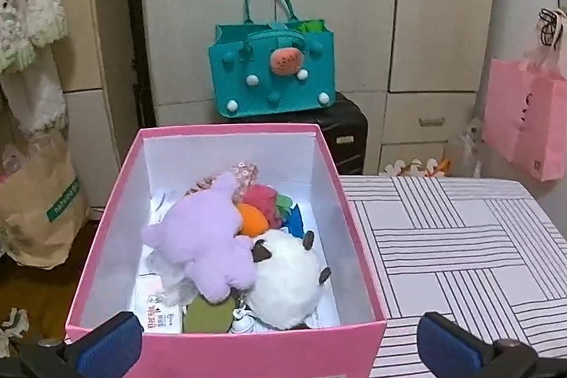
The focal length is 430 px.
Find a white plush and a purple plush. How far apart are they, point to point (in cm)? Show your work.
White plush: pixel (287, 281), depth ≈ 35.8 cm
Purple plush: pixel (206, 235), depth ≈ 36.5 cm
Offset across the image ≈ 7.9 cm
Depth offset = 36.5 − 35.8 = 0.7 cm
Total distance = √(offset across the image² + depth offset²) = √(7.9² + 0.7²) = 7.9 cm
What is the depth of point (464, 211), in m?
0.55
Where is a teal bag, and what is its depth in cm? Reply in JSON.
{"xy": [273, 69], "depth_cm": 96.8}
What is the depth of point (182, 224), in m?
0.37
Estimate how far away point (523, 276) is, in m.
0.44
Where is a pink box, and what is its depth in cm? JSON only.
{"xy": [224, 368], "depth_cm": 26.9}
